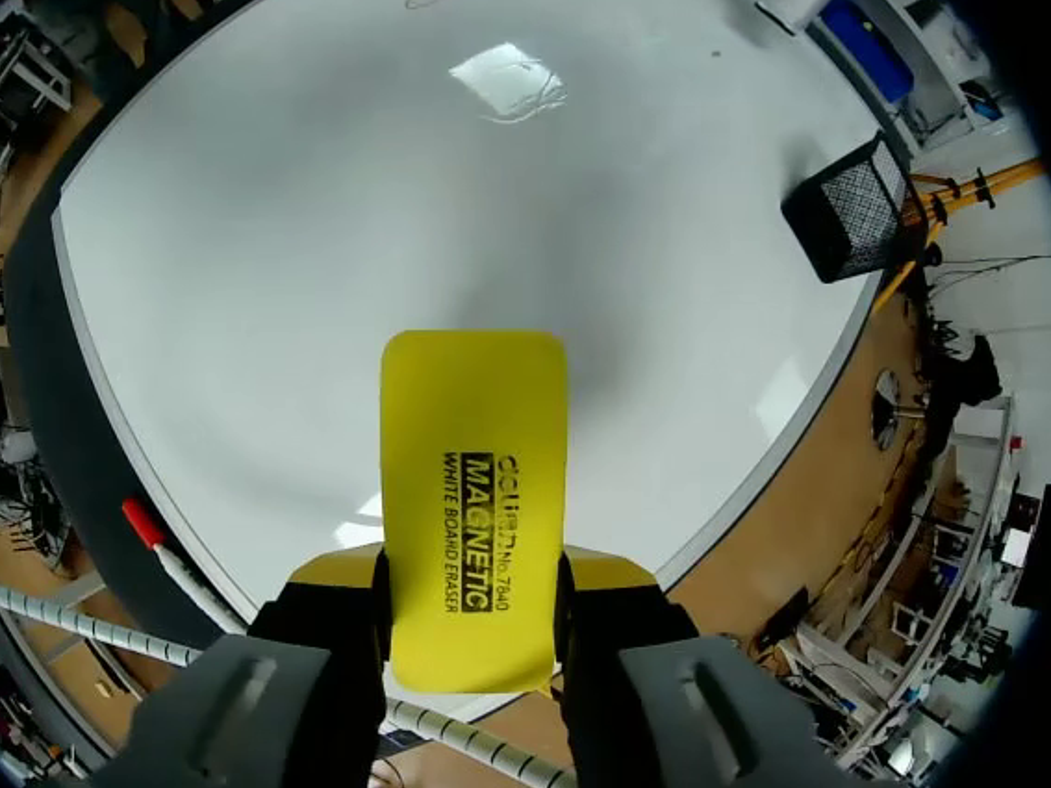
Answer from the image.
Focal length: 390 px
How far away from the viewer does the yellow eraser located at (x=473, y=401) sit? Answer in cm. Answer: 9.2 cm
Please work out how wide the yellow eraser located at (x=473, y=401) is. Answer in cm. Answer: 4.3 cm
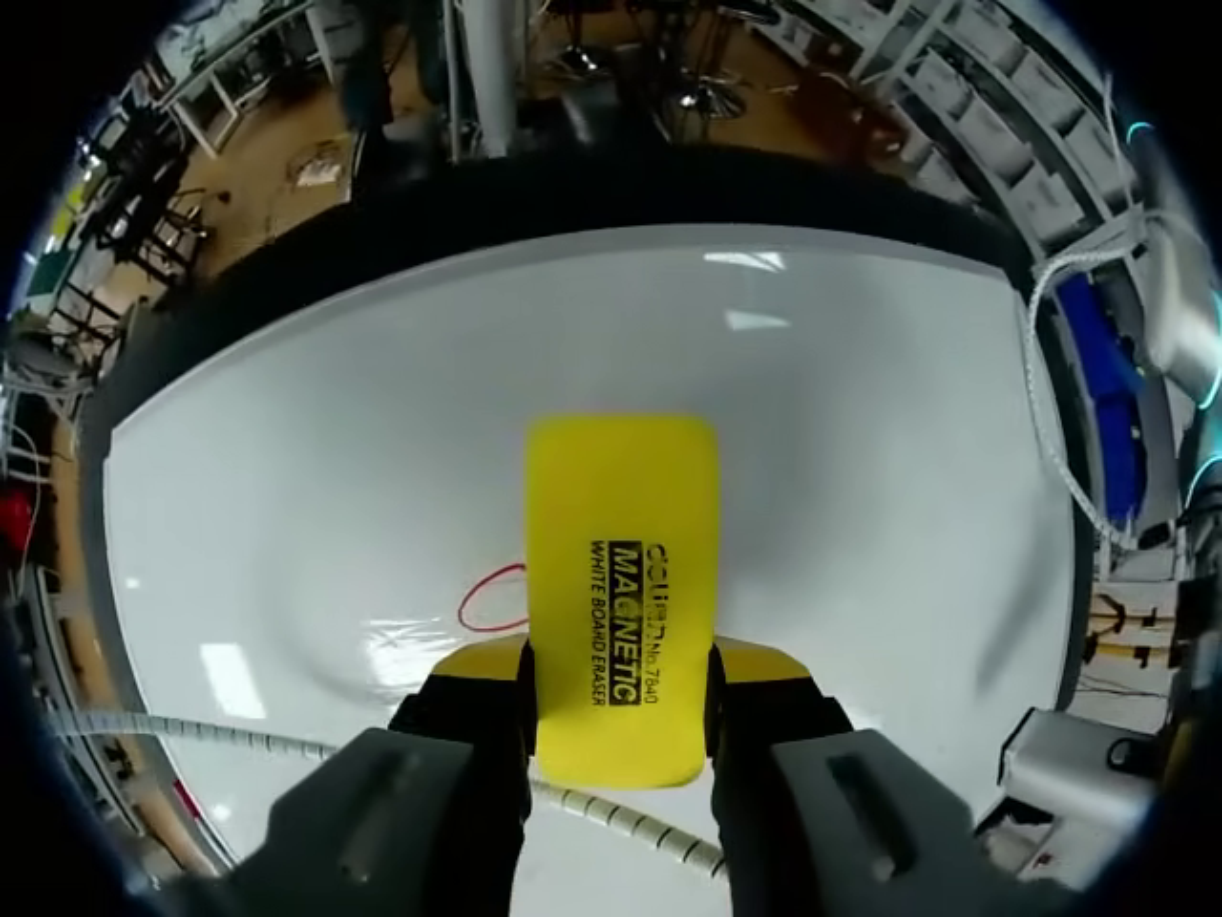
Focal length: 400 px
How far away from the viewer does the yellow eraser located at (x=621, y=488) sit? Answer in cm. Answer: 9.1 cm
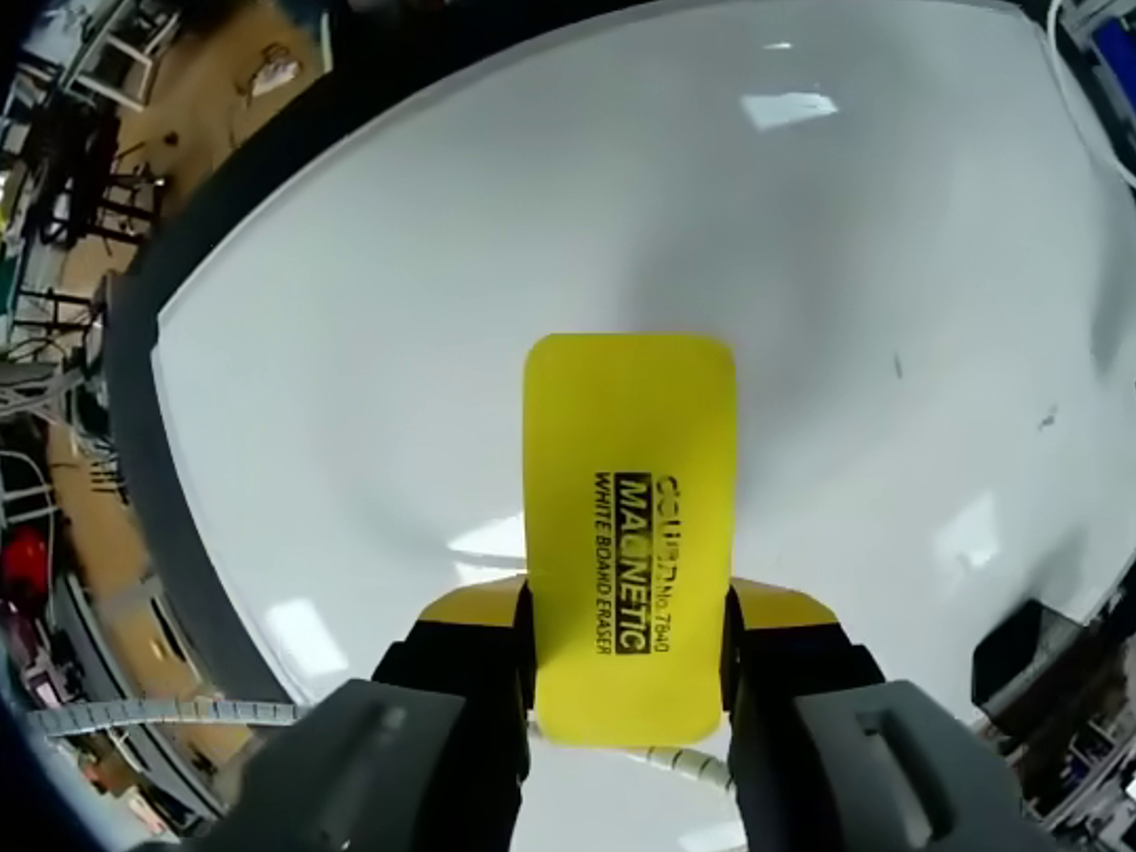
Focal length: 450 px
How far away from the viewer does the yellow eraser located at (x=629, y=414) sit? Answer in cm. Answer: 9.1 cm
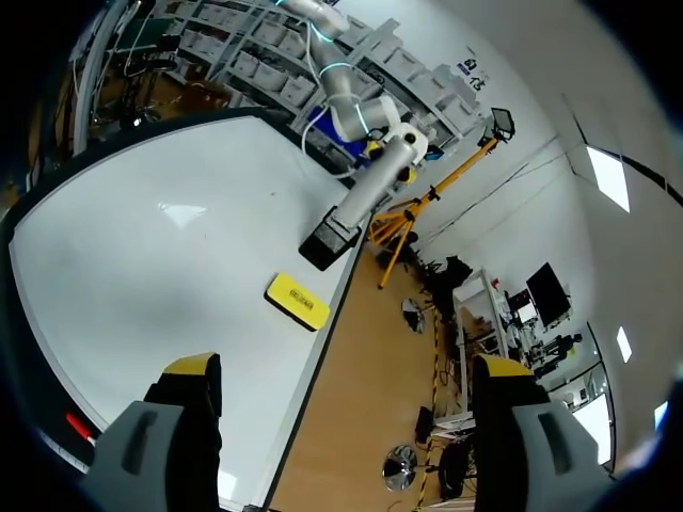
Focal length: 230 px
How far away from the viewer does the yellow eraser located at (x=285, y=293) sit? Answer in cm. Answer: 34.9 cm
